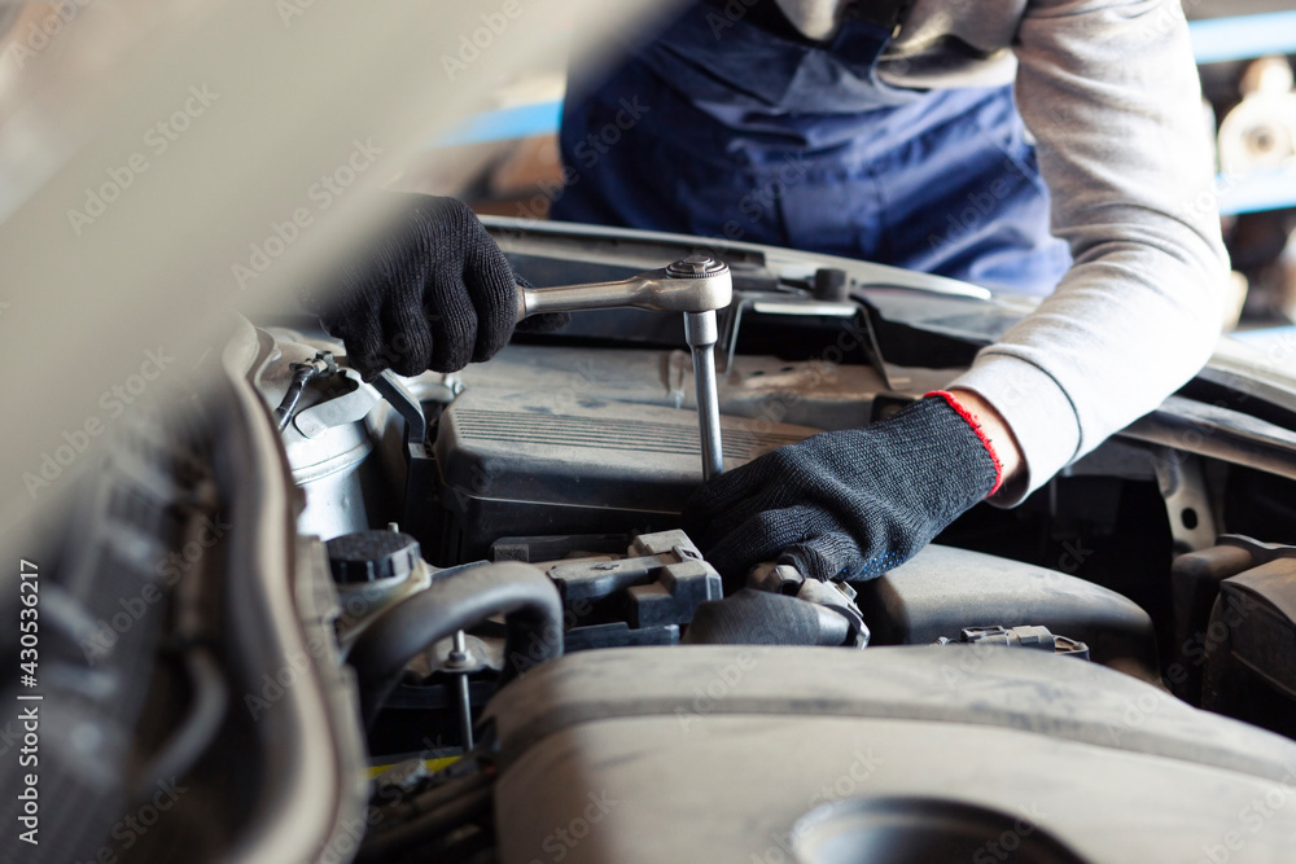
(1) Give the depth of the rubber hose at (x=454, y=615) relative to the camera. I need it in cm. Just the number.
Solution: 66.9
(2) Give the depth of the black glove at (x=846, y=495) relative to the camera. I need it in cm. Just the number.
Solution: 90.6
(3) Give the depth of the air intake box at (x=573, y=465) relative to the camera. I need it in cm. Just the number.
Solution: 92.8
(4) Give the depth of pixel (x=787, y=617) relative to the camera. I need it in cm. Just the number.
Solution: 77.5
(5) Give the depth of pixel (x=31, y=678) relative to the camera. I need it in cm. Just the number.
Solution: 60.6
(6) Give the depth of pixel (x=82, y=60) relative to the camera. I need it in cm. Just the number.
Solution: 64.5
